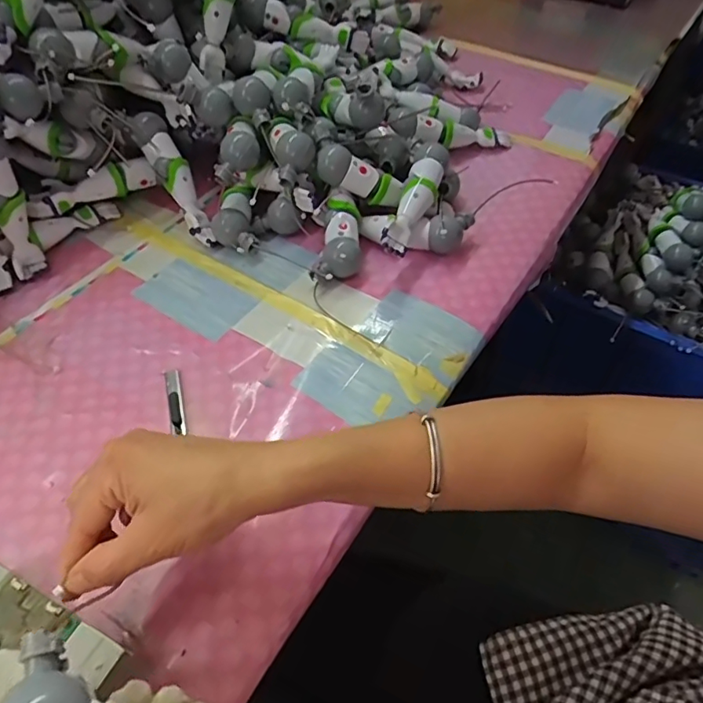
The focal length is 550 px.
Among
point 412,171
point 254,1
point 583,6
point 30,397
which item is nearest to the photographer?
point 30,397

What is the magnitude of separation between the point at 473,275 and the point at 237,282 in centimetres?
22.5

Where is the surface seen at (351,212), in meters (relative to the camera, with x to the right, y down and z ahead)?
(0.000, -0.133, 0.524)

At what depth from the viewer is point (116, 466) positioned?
0.276m

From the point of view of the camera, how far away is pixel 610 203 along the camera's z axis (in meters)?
0.864

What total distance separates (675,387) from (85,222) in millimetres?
758

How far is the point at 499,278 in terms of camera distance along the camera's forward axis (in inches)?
20.69

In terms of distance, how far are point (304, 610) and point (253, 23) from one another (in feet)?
2.076

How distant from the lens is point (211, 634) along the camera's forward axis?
32.7 centimetres

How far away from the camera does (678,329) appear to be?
2.594 ft

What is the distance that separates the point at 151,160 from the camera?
1.822 ft

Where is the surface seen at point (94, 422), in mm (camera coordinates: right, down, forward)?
(-194, 54, 415)

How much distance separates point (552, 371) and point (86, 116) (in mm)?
626

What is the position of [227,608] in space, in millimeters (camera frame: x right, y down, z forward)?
(-76, 157, 335)

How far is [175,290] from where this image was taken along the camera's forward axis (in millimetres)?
515

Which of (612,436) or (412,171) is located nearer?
(612,436)

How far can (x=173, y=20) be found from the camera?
1.925 ft

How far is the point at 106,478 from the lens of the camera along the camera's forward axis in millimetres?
276

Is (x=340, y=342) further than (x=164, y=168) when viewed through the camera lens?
No

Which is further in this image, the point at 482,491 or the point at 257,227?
the point at 257,227

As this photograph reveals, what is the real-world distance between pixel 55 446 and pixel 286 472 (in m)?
0.222

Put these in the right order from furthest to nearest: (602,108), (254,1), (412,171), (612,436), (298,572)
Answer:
(602,108), (254,1), (412,171), (298,572), (612,436)

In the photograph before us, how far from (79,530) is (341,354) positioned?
0.239m
